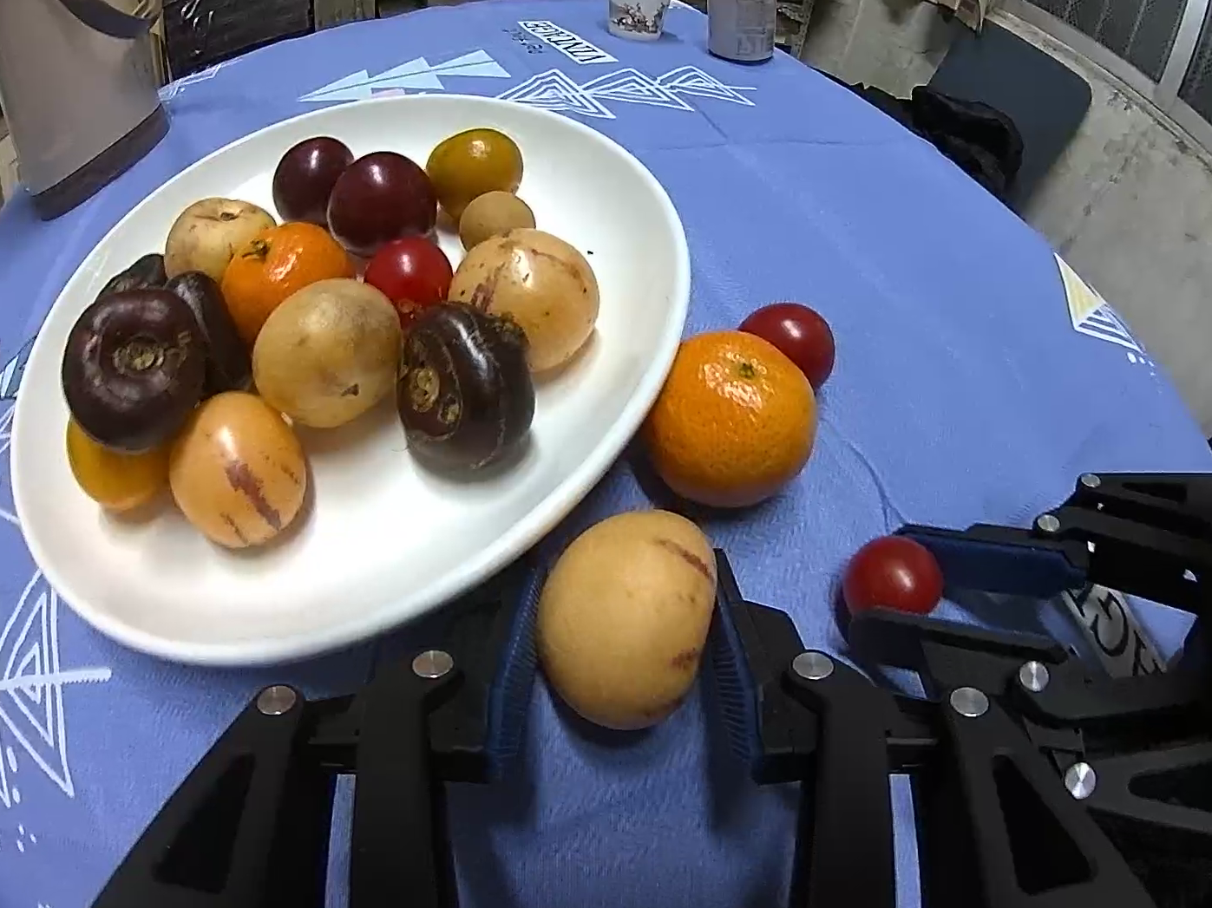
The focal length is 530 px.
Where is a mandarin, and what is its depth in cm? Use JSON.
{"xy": [731, 418], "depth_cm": 12.2}
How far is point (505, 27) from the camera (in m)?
0.415
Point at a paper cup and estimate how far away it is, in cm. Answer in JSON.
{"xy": [642, 0], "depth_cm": 38.4}
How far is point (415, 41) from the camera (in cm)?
38.2
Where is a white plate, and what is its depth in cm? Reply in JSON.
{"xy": [614, 204], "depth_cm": 18.7}
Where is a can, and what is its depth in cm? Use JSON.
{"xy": [742, 15], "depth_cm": 36.6}
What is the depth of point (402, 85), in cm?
30.8
